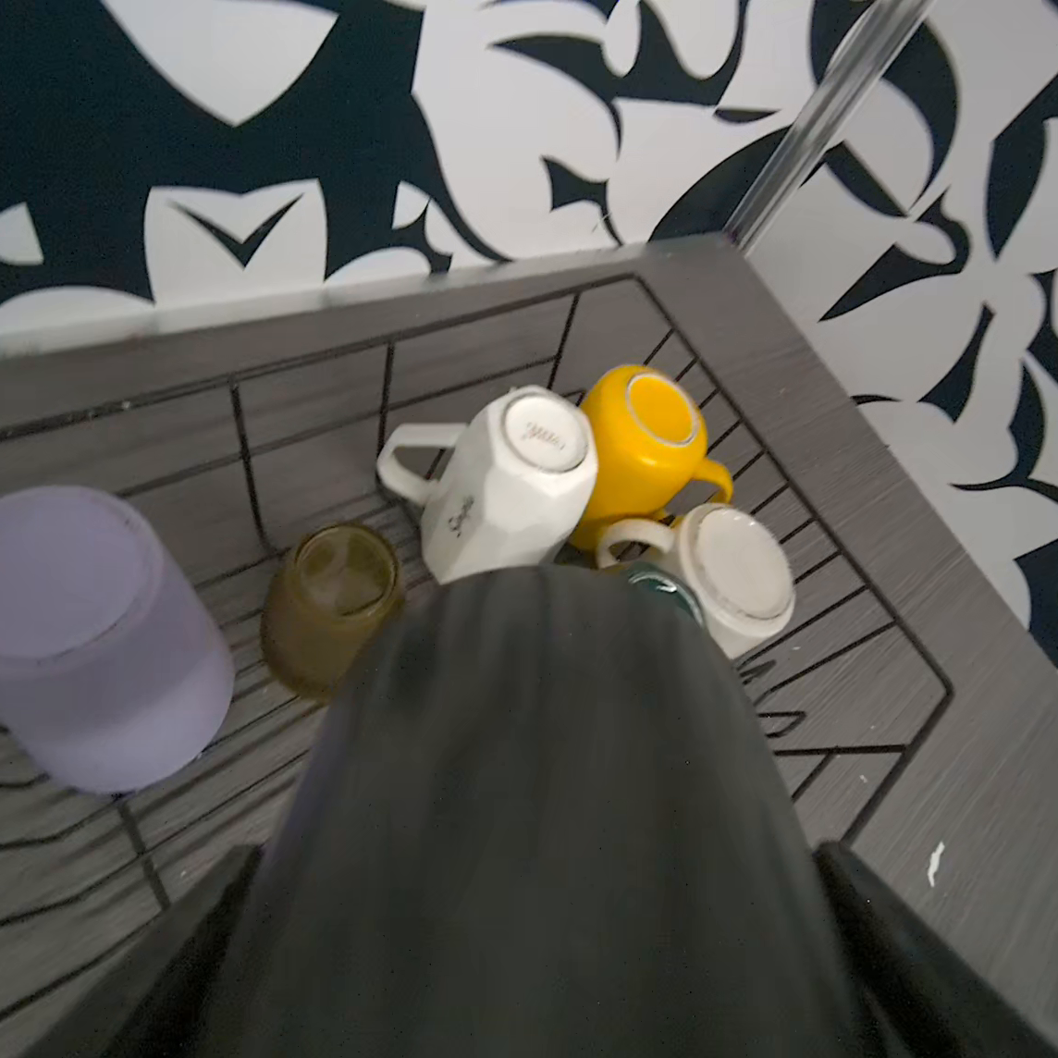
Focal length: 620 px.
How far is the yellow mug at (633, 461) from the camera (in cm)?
35.8
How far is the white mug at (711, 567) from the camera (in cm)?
34.8
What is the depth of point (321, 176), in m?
0.43
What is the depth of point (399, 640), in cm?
9.3
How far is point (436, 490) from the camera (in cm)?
35.8
